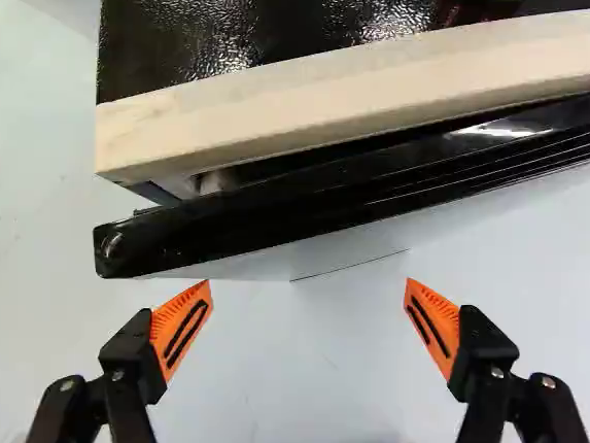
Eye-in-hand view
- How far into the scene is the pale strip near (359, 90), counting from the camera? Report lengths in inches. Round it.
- 6in
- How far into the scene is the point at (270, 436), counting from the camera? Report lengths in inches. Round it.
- 30in
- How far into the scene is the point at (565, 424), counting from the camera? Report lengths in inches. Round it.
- 3in
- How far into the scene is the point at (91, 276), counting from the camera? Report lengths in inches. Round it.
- 38in
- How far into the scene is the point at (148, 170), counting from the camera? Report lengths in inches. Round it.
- 6in
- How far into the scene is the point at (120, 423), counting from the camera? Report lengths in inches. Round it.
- 3in
